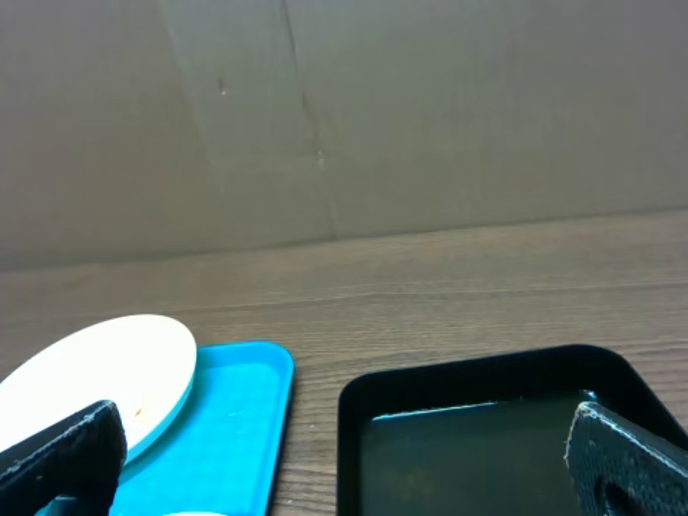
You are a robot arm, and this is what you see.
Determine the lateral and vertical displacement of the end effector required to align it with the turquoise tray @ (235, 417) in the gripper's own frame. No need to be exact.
Left by 87 millimetres; down by 198 millimetres
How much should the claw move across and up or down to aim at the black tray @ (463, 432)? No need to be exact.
Right by 79 millimetres; down by 165 millimetres
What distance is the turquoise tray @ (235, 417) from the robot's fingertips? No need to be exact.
301 millimetres
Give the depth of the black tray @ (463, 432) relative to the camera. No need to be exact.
311 millimetres
